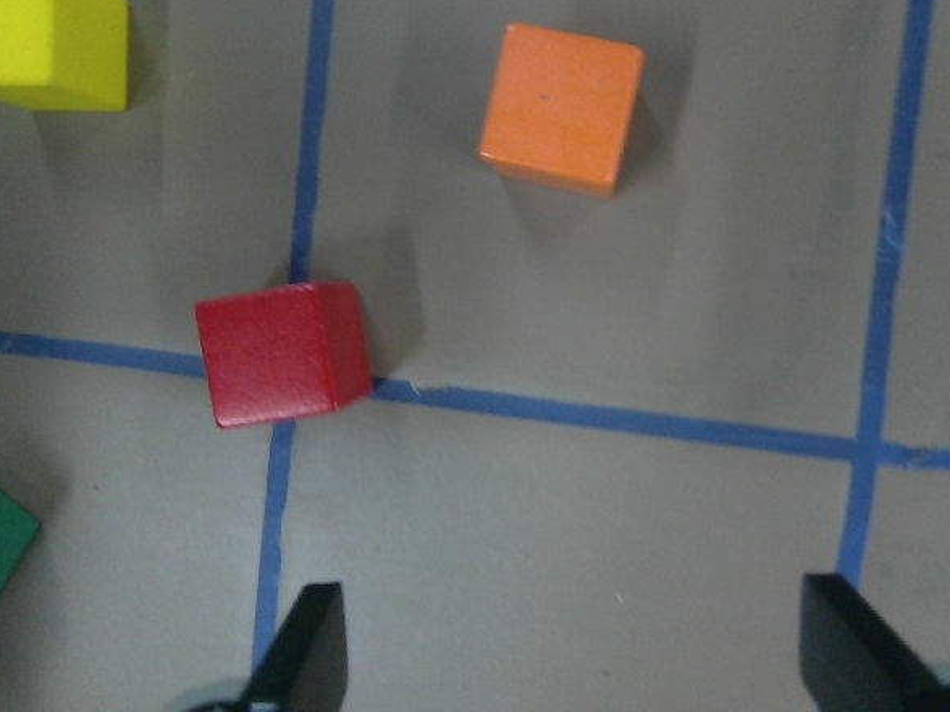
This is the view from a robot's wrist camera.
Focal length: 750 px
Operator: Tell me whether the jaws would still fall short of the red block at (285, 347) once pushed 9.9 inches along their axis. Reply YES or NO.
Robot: NO.
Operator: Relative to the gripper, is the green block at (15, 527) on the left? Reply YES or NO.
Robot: YES.
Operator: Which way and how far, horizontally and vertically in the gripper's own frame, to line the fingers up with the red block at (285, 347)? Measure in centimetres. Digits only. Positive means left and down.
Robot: (9.7, -3.6)
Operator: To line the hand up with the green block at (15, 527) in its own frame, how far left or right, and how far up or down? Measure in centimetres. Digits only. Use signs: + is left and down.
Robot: (23.8, 5.4)
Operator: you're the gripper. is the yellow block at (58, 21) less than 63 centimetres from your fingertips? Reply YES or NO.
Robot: YES.
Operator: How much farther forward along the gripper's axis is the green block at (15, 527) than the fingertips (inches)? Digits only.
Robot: 6.8
